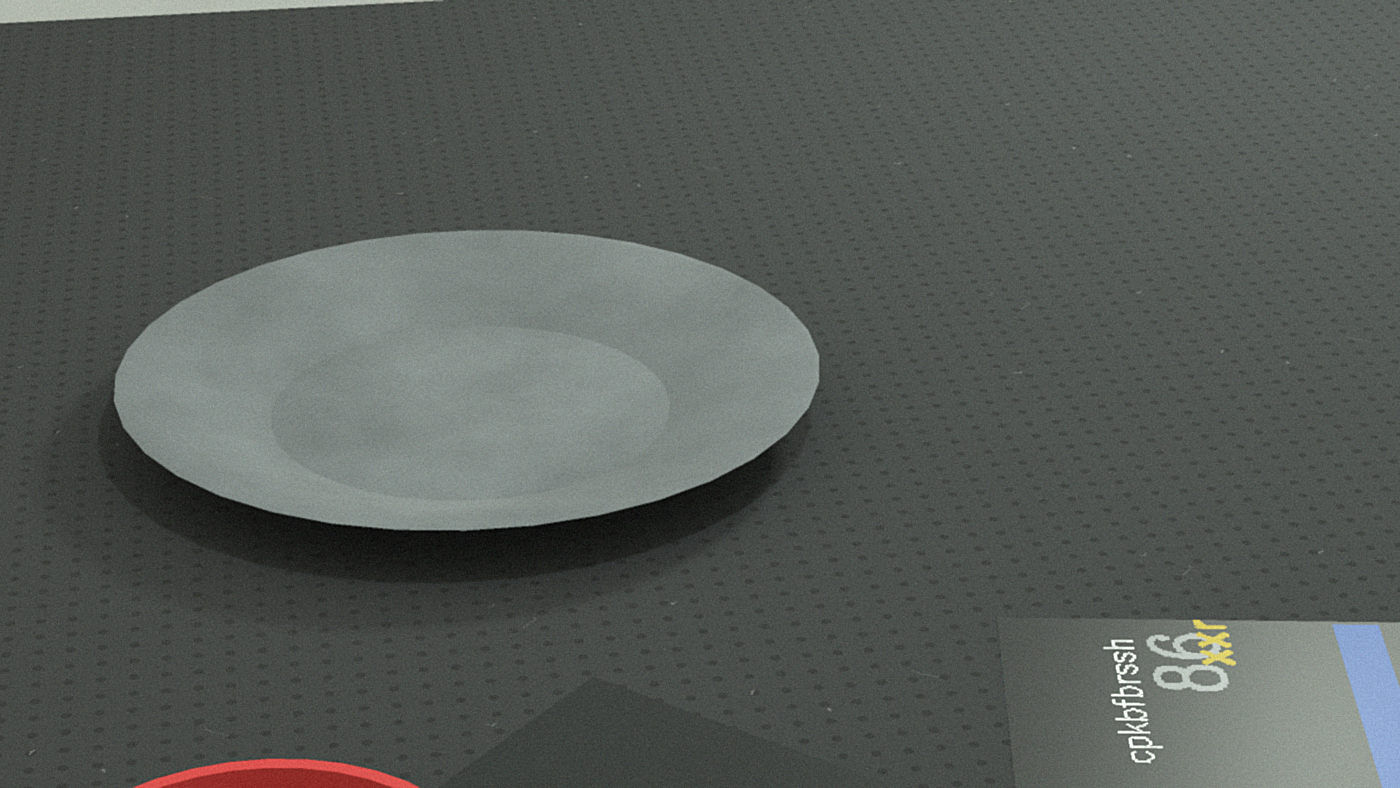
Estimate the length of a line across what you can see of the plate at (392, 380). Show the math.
Physical size: about 21.2 cm
Endpoints: (115, 380), (818, 380)
Size in the image = 818 - 115 = 703 px
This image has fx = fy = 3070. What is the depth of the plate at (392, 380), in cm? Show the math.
Distance = focal length * physical size / size in the image = 3070 * 21.2 / 703 = 92.6 cm
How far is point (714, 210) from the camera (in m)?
1.09
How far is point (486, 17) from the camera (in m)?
1.29
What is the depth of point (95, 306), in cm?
102.2
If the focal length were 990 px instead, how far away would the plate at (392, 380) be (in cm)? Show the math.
Distance = focal length * physical size / size in the image = 990 * 21.2 / 703 = 29.9 cm
